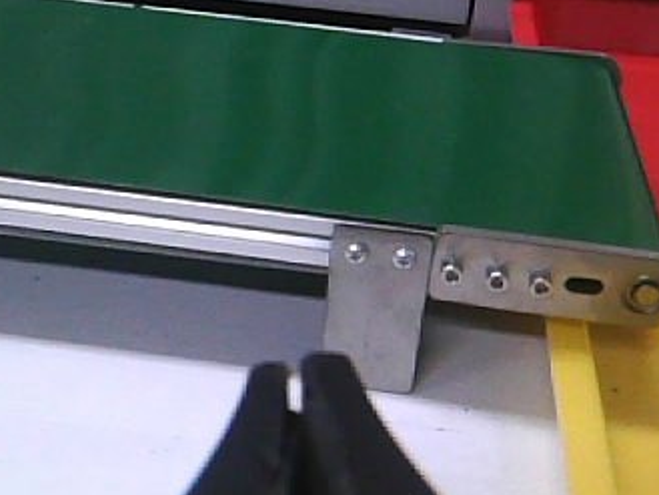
1. Give the straight-line distance between the green conveyor belt and the tool tip. (in cm)
26.0 centimeters
